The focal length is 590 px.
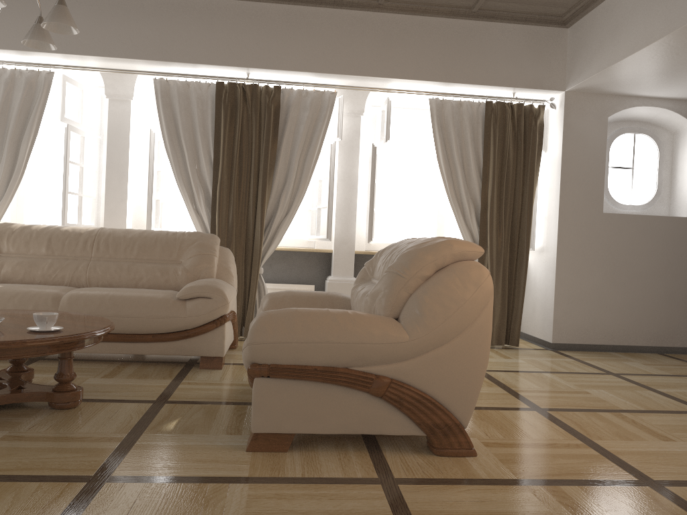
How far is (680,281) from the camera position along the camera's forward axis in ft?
17.8

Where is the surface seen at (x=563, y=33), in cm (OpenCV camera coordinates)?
(194, -198, 526)

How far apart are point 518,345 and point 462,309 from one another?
3134 mm

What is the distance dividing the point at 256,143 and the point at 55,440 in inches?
128

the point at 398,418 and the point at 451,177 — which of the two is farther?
the point at 451,177

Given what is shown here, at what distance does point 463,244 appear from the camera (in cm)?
259

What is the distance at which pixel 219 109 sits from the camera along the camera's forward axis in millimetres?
5094

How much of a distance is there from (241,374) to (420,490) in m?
1.91

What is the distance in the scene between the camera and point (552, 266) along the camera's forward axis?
537 cm

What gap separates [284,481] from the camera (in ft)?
6.83

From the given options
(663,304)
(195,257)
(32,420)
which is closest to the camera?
(32,420)

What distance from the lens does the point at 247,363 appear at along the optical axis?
2385mm

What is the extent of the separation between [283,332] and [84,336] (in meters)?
0.97

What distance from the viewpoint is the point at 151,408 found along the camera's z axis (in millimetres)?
2902

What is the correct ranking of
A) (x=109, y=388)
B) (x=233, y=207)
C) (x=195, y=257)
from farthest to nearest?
(x=233, y=207) > (x=195, y=257) > (x=109, y=388)

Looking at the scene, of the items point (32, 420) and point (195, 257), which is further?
point (195, 257)

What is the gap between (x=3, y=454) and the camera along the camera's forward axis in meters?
2.21

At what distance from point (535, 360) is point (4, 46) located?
4.96 meters

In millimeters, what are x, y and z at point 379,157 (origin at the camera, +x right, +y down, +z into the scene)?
(371, -1037, 6152)

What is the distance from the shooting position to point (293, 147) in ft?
17.2

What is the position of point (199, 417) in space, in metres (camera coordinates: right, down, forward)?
(-0.68, 0.75, 2.80)

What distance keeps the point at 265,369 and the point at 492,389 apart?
1818 millimetres

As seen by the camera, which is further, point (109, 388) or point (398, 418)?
point (109, 388)
